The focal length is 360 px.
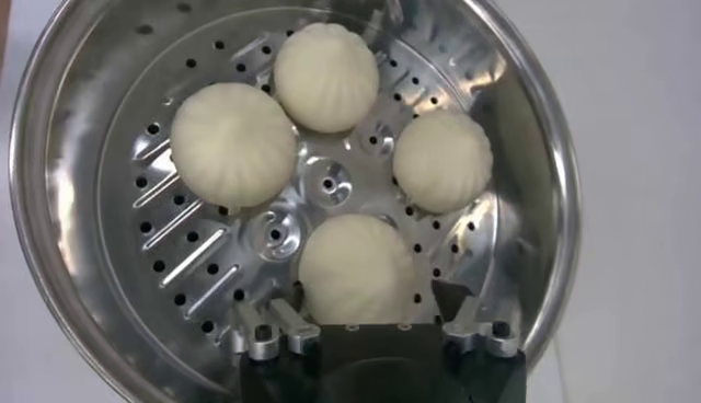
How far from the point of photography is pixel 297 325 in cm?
16.2

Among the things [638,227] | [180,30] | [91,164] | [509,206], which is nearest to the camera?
[91,164]

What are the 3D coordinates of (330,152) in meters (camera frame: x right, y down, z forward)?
(-0.018, -0.039, 0.265)

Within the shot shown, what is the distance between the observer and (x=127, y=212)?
21.0 cm

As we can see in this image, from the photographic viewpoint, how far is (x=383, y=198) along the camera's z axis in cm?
27.5

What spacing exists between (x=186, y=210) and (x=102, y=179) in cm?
4.7

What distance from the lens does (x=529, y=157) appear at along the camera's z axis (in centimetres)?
25.3

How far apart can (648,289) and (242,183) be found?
1.427 ft

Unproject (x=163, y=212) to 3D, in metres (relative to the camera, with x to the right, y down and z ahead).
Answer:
(-0.115, 0.004, 0.219)

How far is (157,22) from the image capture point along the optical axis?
0.711 feet

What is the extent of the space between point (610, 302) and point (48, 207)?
500mm

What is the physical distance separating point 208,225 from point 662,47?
51.6 centimetres

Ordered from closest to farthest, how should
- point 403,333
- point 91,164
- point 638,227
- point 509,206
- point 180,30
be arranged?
point 403,333, point 91,164, point 180,30, point 509,206, point 638,227

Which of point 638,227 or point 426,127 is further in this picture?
point 638,227

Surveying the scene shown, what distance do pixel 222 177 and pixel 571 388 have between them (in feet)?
1.580

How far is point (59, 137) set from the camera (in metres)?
0.168

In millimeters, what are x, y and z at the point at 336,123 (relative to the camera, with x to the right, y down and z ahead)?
(-12, -57, 252)

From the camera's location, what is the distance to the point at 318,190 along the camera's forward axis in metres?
0.256

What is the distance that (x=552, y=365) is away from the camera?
1.468 ft

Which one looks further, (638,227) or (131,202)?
(638,227)

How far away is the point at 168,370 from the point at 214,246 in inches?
2.79

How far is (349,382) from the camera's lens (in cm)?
13.2

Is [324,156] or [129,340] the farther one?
[324,156]
